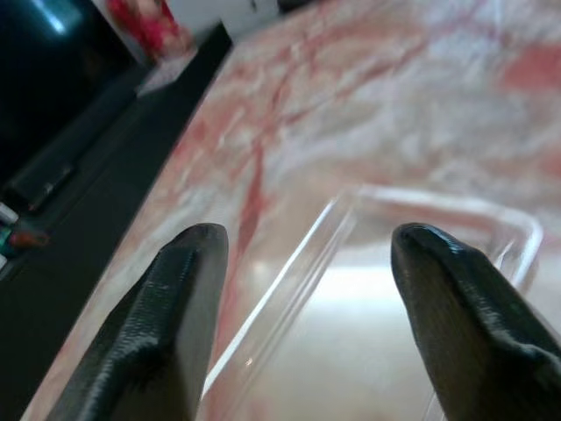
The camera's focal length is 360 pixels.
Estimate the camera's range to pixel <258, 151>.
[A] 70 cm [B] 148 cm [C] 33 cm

C

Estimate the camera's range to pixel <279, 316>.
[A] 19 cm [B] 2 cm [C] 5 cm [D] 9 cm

A

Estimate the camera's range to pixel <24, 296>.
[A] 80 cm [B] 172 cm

A

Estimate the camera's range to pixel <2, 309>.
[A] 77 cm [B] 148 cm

A

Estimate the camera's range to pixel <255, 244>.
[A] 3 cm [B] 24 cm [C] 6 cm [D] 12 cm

B

